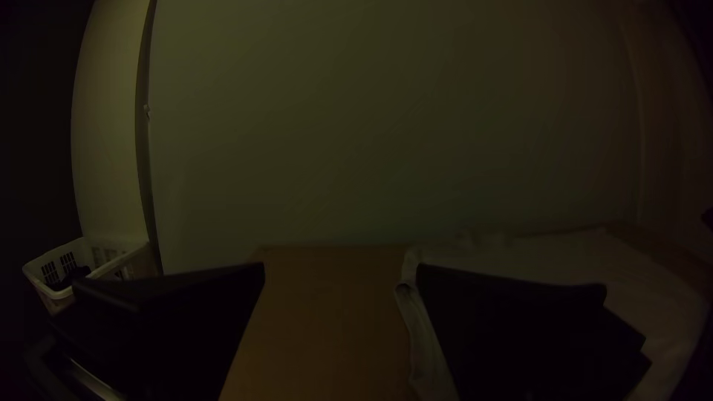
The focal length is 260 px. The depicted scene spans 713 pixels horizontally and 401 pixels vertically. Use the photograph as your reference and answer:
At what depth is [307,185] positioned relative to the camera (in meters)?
0.573

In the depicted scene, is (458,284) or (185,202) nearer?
(458,284)

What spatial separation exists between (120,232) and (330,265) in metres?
0.776

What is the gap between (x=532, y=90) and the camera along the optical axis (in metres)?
0.489

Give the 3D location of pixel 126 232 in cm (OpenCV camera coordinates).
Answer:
(-73.2, 9.8, 64.8)

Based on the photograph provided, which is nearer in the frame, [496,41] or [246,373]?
[246,373]

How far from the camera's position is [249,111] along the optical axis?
540mm

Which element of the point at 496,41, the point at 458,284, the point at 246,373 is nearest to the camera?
the point at 458,284

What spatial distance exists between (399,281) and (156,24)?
3.097 feet

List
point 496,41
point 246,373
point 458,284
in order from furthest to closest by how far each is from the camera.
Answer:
point 496,41 → point 246,373 → point 458,284

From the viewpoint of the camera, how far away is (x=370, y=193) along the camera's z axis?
1.875 ft

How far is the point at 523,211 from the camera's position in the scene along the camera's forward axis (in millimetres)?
557

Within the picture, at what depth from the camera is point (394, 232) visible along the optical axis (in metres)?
0.588

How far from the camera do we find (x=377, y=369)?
21.4 centimetres

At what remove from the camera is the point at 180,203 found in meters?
0.599

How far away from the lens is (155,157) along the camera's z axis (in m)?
0.575

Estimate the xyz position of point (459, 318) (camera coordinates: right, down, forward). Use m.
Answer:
(0.038, 0.037, 0.071)

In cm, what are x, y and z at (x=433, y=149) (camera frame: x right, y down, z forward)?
(20.9, -12.1, 54.4)

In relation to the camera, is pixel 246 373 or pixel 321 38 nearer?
pixel 246 373

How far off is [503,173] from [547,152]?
17.2 cm

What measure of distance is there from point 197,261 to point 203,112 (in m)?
0.405

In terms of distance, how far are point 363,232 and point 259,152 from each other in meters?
0.301

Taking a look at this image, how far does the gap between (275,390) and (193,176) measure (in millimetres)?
559
